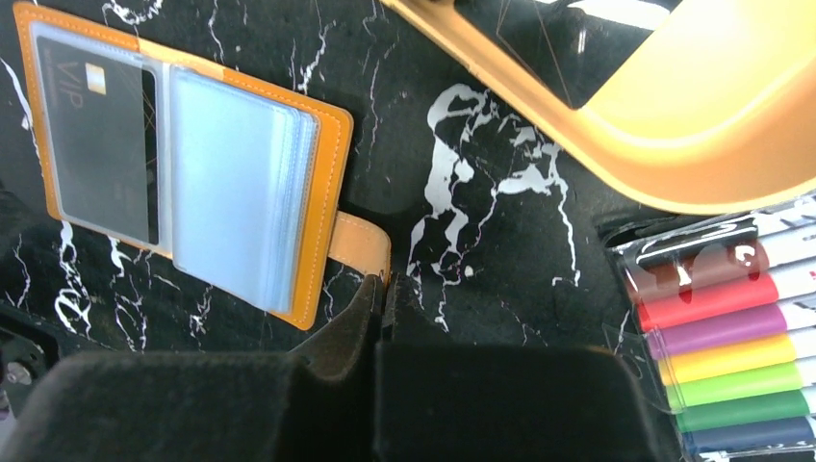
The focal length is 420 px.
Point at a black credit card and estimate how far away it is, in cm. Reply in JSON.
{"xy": [100, 89], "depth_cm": 18.0}
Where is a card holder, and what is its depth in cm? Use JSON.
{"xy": [193, 156], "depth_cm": 18.0}
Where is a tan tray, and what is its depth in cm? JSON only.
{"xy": [692, 130], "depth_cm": 12.8}
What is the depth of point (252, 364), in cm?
3.2
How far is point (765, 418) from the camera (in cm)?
15.3
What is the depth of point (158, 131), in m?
0.18
